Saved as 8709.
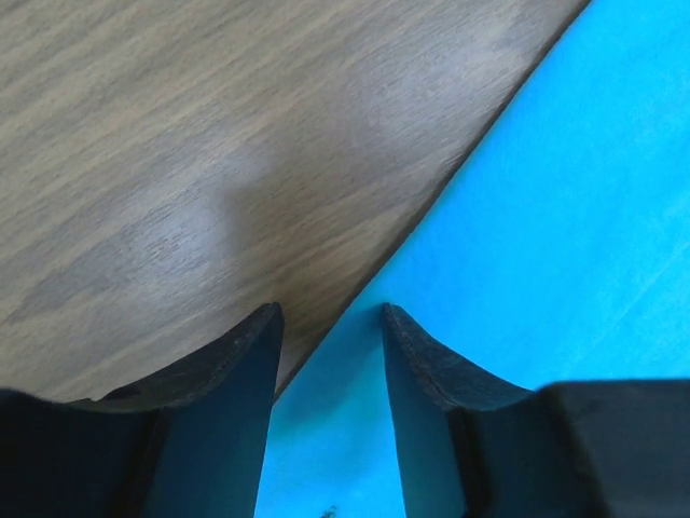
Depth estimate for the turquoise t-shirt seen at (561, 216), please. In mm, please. 152 mm
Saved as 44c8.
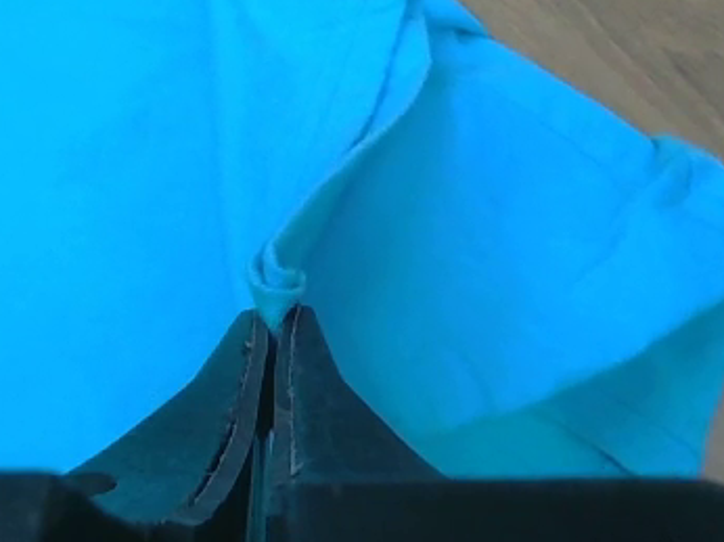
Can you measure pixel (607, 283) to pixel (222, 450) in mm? 200 mm
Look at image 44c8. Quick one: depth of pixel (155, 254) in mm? 284 mm
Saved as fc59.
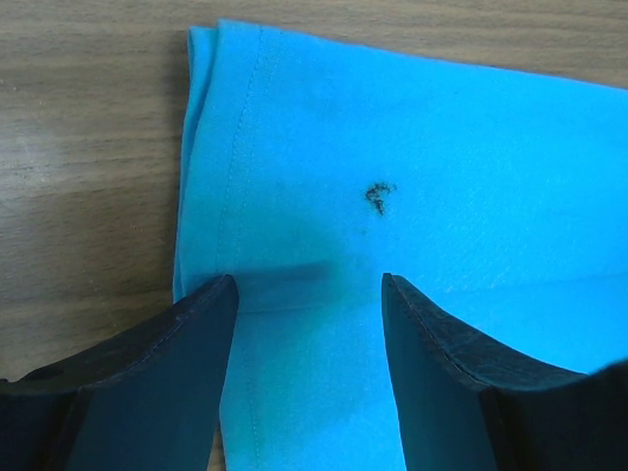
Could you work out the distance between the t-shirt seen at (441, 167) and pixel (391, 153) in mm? 23 mm
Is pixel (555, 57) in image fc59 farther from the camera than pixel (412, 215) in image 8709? yes
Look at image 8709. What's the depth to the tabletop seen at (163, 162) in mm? 136 mm
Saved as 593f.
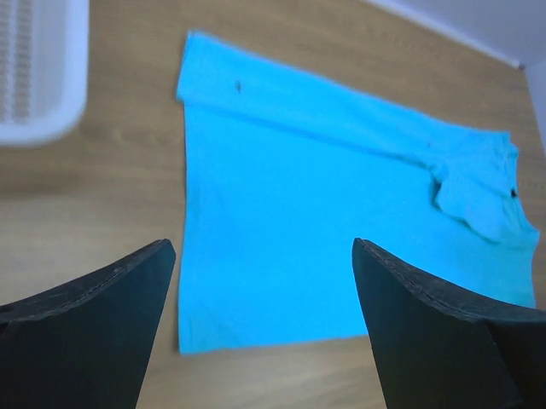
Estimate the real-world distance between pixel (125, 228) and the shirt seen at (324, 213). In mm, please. 220 mm
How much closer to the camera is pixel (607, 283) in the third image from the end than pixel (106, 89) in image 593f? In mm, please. 56 mm
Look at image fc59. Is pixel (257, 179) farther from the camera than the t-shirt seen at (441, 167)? no
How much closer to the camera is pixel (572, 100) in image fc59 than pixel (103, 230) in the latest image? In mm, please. 96 mm
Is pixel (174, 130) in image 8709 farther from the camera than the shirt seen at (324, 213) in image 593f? no
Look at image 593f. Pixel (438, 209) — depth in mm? 499 mm
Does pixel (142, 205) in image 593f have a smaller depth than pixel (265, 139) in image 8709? no
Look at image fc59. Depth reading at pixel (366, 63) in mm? 157 mm
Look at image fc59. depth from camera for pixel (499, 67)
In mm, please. 183 mm
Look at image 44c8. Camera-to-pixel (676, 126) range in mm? 275 mm
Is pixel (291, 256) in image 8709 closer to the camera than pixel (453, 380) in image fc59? no
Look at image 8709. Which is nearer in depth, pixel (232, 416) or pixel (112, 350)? pixel (232, 416)
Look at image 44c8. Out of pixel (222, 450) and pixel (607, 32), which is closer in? pixel (222, 450)
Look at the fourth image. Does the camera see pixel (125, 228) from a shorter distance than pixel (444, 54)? yes
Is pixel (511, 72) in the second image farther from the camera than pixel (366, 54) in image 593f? no
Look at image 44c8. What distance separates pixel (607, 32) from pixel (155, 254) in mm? 172 mm
